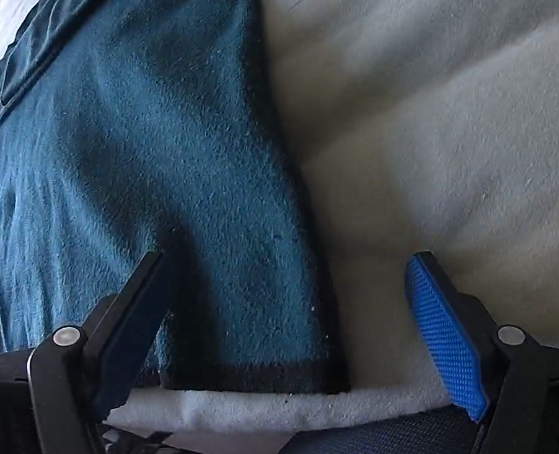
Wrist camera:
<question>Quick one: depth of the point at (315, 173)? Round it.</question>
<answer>approx. 18 cm</answer>
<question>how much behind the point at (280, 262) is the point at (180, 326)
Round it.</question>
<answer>approx. 3 cm</answer>
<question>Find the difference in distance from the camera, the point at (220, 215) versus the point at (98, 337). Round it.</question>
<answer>approx. 12 cm</answer>
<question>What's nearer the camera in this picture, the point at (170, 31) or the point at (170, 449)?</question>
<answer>the point at (170, 31)</answer>
